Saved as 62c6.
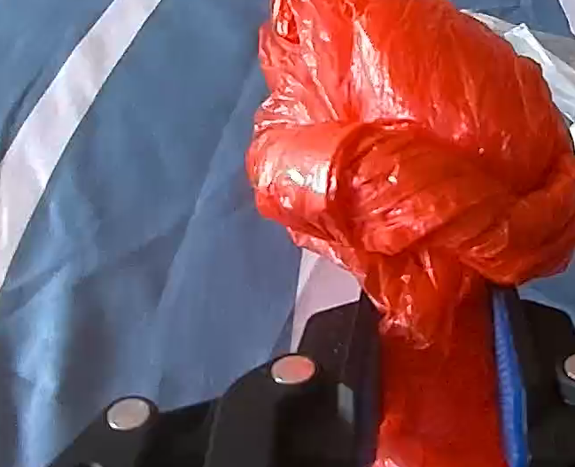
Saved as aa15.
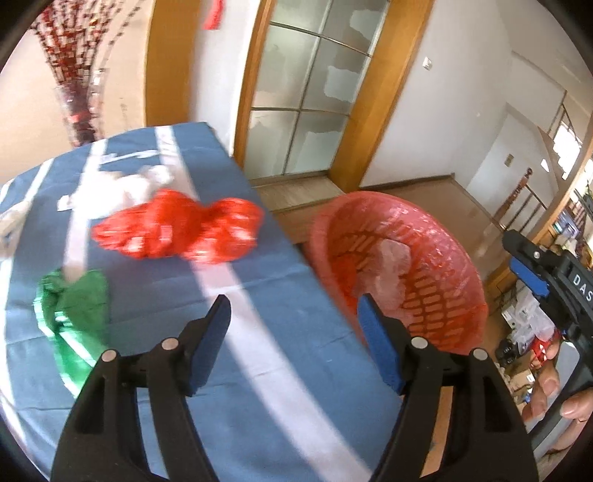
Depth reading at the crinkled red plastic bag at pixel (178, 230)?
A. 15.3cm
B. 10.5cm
A
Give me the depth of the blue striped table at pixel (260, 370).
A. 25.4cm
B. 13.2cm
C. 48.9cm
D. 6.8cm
B
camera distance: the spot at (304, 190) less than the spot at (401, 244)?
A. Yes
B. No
B
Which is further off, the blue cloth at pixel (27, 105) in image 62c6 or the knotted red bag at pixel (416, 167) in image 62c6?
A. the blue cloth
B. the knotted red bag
A
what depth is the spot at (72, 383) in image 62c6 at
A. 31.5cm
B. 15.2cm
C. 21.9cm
B
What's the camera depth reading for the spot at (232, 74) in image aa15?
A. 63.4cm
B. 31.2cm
A
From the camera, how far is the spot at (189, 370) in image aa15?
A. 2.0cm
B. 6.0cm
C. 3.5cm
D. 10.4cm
B
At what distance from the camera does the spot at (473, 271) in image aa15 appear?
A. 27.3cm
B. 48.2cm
A
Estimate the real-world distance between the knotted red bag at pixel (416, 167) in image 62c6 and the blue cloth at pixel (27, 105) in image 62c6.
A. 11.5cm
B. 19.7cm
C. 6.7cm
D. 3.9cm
B
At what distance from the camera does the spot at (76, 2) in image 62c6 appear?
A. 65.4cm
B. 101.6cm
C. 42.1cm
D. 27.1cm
D
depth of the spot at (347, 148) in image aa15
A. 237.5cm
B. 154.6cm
B
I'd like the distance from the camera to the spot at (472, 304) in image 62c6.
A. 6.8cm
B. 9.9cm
B
